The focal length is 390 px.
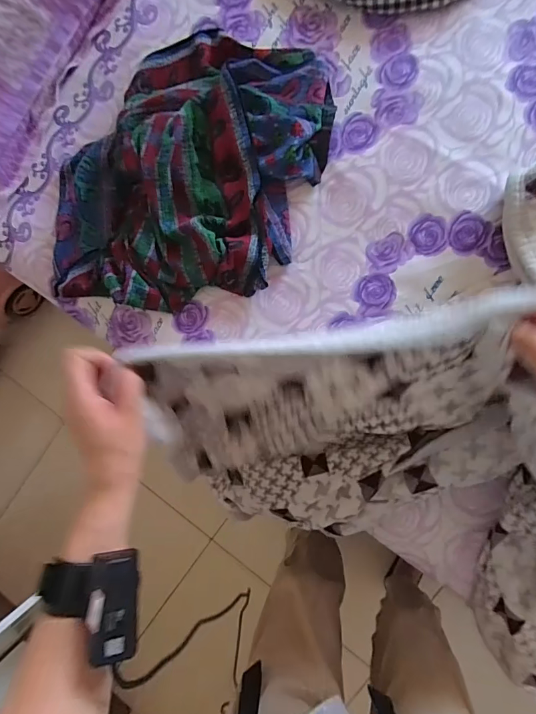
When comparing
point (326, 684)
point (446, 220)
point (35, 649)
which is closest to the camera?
point (35, 649)

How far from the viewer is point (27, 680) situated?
0.28 m

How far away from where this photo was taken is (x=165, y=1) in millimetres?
747

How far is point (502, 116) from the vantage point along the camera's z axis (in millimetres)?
651

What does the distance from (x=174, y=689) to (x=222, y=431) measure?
56.45 inches

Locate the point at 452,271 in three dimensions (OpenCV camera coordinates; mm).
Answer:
(311, -144, 666)

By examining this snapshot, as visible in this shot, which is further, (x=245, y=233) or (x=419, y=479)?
(x=245, y=233)

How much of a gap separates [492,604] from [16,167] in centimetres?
118.2

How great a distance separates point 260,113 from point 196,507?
43.73 inches

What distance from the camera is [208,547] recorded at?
1271 mm

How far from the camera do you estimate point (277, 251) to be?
69.6cm

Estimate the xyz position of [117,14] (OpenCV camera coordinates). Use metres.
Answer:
(-0.290, -0.663, 0.761)

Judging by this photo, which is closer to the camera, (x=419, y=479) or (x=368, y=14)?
(x=419, y=479)

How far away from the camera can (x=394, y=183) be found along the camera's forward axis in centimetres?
67.9

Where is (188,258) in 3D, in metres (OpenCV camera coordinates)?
(-0.144, -0.178, 0.713)

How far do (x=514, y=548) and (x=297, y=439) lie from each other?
39.1cm

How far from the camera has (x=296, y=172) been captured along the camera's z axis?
0.68 meters

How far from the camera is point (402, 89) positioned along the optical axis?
26.64 inches

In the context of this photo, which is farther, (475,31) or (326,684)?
(475,31)

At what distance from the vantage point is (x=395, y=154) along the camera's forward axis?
67.3cm

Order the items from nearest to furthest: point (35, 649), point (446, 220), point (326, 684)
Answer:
point (35, 649) < point (326, 684) < point (446, 220)

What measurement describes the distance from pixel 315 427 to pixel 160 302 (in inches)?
14.44

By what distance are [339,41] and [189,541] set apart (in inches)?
53.17
